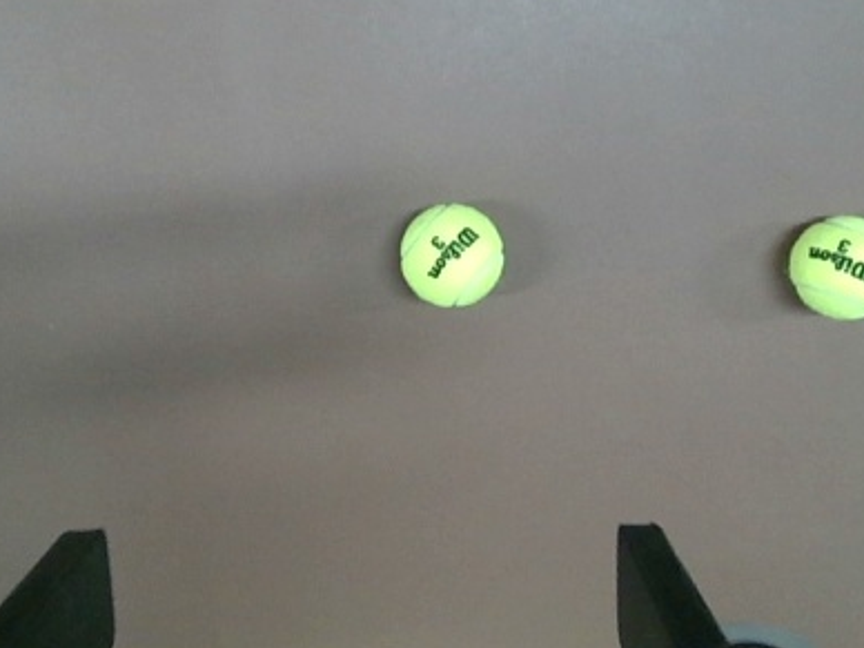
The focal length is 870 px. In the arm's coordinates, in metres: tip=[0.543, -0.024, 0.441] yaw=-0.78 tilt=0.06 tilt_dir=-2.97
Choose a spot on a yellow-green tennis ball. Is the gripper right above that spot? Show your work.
Yellow-green tennis ball: at (453, 252)
Spot straight below the gripper: (421, 216)
Error right in the image ≈ 0.020 m
Error up in the image ≈ -0.020 m
Image right, in the arm's axes = (cos(yaw), sin(yaw)) = (cos(-0.78), sin(-0.78)) = (0.711, -0.703)
Image up, in the arm's axes = (-sin(yaw), cos(yaw)) = (0.703, 0.711)
Move = error right × image right + error up × image up = 0.020 × (0.711, -0.703) + (-0.020) × (0.703, 0.711) = (0.000, -0.028) m
New position = tip + move = (0.543, -0.024) + (0.000, -0.028) = (0.543, -0.052) m
Length of the move = √(0.000² + (-0.028)²) = 0.028 m
Lined up (within 0.02 m)? 0.028 ≥ 0.02, so no
